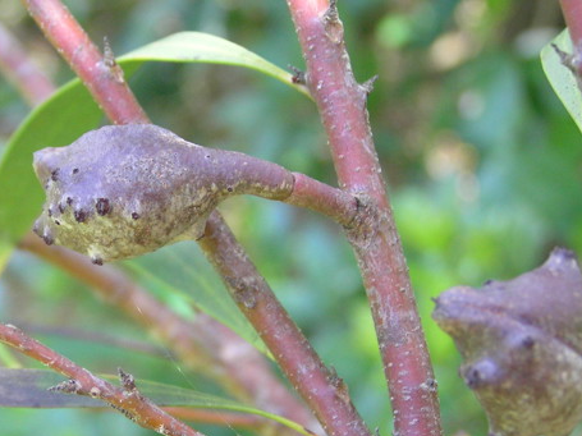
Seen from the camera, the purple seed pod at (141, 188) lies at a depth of 178 mm.
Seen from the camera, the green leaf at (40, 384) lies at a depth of 215 mm.
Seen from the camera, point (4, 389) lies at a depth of 212 mm.
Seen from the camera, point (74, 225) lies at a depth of 180 mm.
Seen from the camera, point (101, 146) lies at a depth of 182 mm.
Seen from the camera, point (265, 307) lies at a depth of 204 mm.
